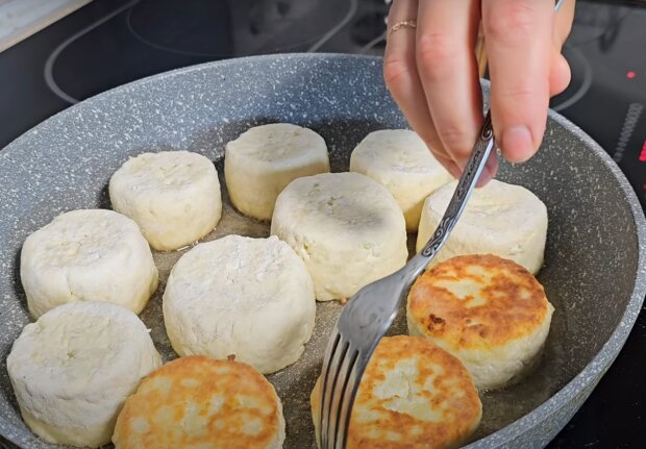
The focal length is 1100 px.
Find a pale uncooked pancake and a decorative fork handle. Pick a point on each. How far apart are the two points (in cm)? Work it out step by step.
Pale uncooked pancake: at (241, 302), depth ≈ 41.6 cm
Decorative fork handle: at (457, 195), depth ≈ 36.1 cm
Difference across the image ≈ 8.5 cm
Depth difference = 41.6 − 36.1 = 5.5 cm
Total distance = √(difference across the image² + depth difference²) = √(8.5² + 5.5²) = 10.1 cm
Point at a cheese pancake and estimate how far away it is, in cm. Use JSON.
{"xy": [482, 316], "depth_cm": 40.5}
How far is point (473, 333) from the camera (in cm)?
39.9
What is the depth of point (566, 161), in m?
0.466
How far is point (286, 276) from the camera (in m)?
0.425
